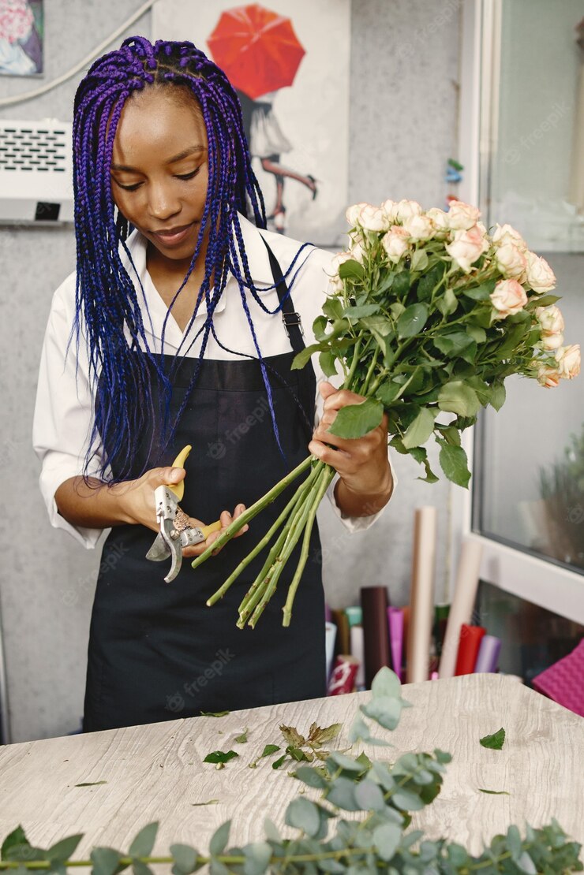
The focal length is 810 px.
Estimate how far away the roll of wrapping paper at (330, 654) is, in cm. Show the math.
Opposite edges: (327, 621), (327, 681)
Real size ≈ 17.6 cm
Size in the image = 681 - 621 = 60 px
Depth = focal length × real size / size in the image = 810 × 17.6 / 60 = 237.6 cm
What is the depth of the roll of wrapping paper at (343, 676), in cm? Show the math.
Opposite edges: (347, 656), (339, 695)
Real size ≈ 11.6 cm
Size in the image = √((347 - 339)² + (695 - 656)²) = 40 px
Depth = focal length × real size / size in the image = 810 × 11.6 / 40 = 234.9 cm
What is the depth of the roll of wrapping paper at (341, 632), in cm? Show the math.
Opposite edges: (339, 609), (343, 655)
Real size ≈ 14.3 cm
Size in the image = √((343 - 339)² + (655 - 609)²) = 46 px
Depth = focal length × real size / size in the image = 810 × 14.3 / 46 = 251.8 cm
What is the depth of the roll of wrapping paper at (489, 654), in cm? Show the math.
Opposite edges: (491, 635), (483, 673)
Real size ≈ 11.1 cm
Size in the image = √((491 - 483)² + (673 - 635)²) = 39 px
Depth = focal length × real size / size in the image = 810 × 11.1 / 39 = 230.5 cm
